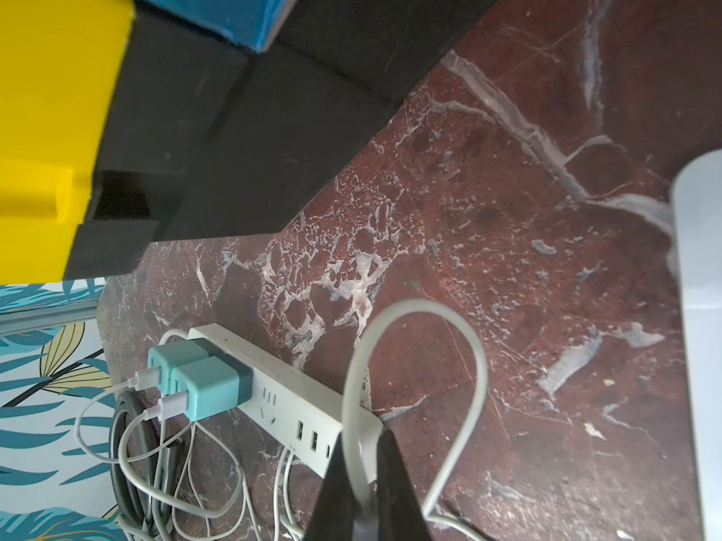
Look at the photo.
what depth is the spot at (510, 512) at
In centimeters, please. The spot at (510, 512) sits about 16.1 centimeters away.
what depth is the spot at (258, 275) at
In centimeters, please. The spot at (258, 275) sits about 27.9 centimeters away.
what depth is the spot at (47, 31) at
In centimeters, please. The spot at (47, 31) sits about 6.6 centimeters away.
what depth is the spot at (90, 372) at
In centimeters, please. The spot at (90, 372) sits about 66.7 centimeters away.
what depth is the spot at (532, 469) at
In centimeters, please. The spot at (532, 469) sits about 15.3 centimeters away.
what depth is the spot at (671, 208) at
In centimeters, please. The spot at (671, 208) sits about 11.3 centimeters away.
